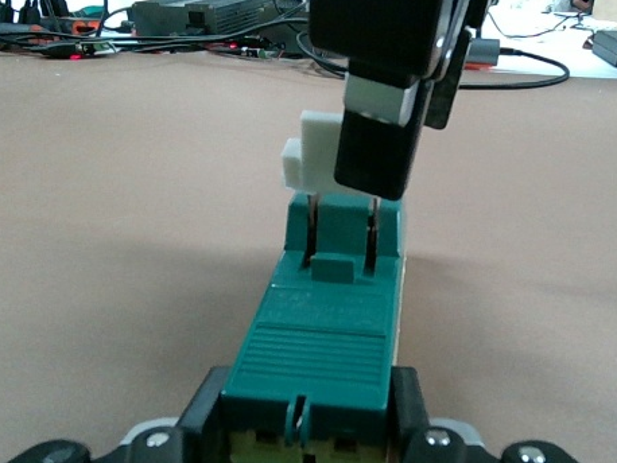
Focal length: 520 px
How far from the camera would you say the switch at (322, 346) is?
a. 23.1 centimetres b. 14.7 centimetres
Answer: b
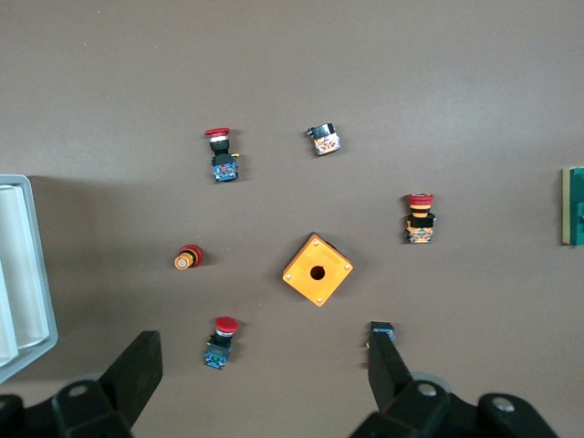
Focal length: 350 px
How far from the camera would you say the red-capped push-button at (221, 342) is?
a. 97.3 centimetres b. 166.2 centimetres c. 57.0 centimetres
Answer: c
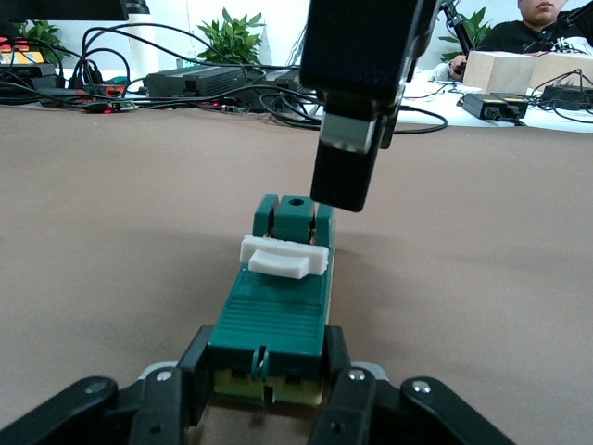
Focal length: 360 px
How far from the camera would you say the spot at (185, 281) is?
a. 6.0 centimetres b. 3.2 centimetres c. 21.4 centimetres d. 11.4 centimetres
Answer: c
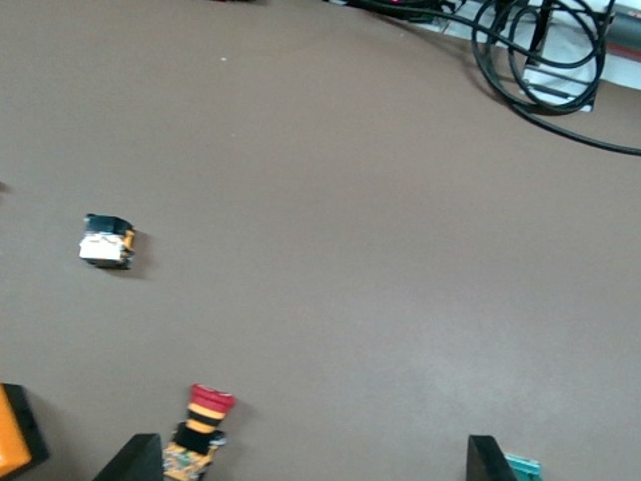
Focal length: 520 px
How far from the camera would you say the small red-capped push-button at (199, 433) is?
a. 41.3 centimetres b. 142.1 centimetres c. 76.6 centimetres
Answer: a
